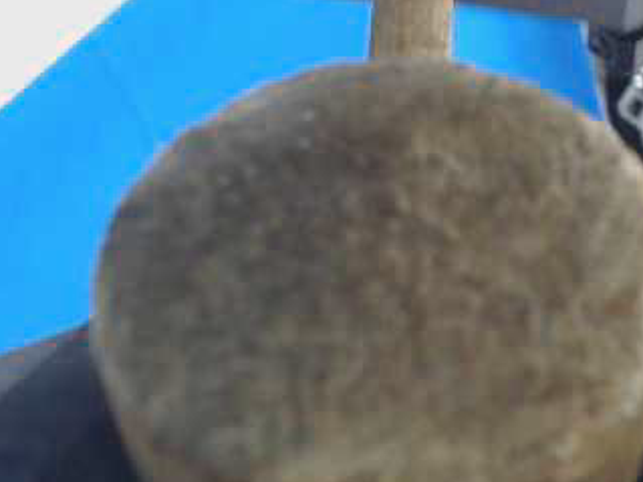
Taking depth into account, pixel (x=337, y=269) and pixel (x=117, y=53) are 13.7 in apart.
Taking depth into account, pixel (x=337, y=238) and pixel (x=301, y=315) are 0.2 in apart.
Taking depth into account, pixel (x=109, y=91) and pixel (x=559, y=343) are 13.6 in apart.
